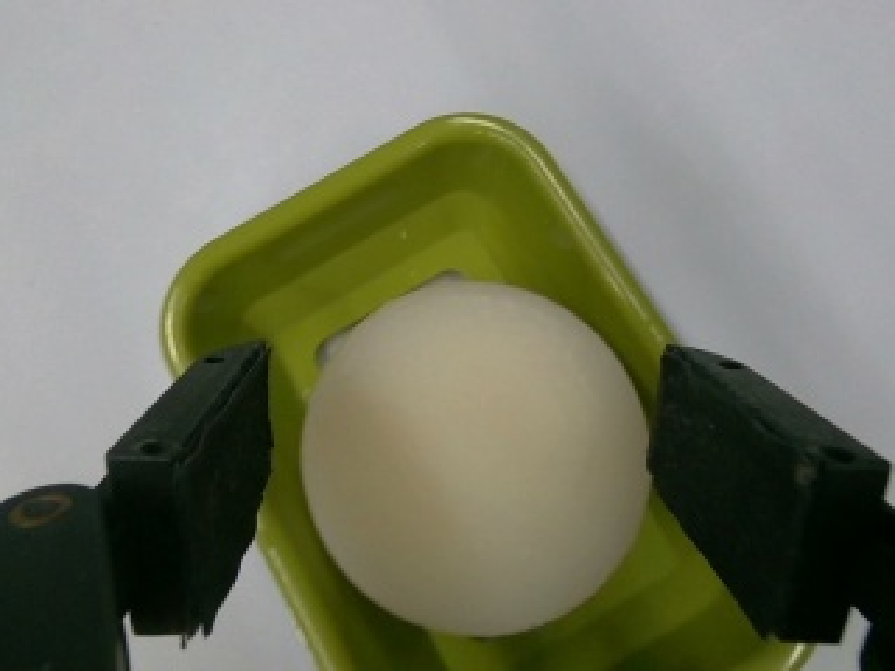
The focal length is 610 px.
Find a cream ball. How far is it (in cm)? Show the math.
Location: (468, 457)
Endpoints: (397, 301), (556, 618)
Span in the image = √((556 - 397)² + (618 - 301)²) = 355 px
Real span ≈ 6.7 cm
Distance from the camera = focal length · real span / span in the image = 610 · 6.7 / 355 = 11.5 cm
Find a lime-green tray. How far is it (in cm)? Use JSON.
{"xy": [398, 211], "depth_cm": 14.5}
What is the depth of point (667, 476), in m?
0.09
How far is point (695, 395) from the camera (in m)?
0.09
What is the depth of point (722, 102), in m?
0.17
